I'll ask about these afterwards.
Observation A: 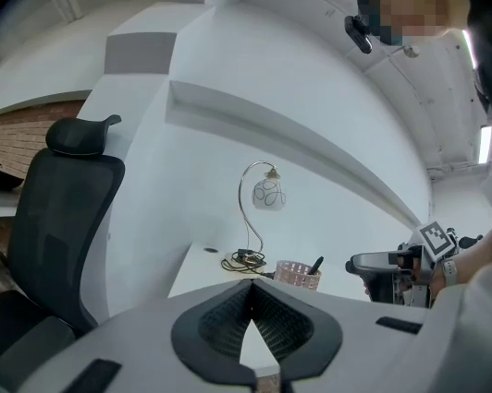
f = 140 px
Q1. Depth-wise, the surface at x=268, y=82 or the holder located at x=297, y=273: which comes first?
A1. The holder located at x=297, y=273

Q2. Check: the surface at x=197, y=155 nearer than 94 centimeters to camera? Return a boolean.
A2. True

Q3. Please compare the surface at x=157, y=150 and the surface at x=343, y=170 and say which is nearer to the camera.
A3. The surface at x=157, y=150

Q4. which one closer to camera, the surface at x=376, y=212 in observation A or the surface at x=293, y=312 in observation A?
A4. The surface at x=293, y=312 in observation A

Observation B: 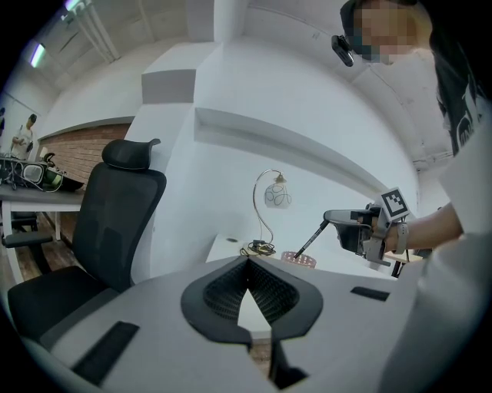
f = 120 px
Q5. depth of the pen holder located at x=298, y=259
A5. 25.3 centimeters

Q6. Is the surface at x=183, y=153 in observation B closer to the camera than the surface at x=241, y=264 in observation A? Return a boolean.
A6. False

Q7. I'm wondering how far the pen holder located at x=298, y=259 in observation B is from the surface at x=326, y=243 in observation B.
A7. 81.6 centimeters

